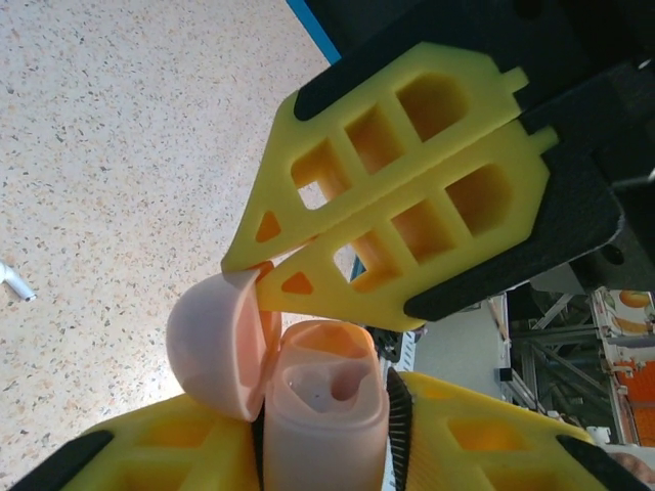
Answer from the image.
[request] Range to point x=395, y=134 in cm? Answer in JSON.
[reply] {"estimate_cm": 7.1}
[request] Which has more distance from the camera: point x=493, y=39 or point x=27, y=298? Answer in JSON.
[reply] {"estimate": "point x=27, y=298"}
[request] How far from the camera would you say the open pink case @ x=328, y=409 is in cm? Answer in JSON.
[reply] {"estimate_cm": 6.7}
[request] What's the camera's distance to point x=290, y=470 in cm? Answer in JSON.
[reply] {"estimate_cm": 6.2}
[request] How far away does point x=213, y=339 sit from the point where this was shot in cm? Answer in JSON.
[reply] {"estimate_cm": 6.3}
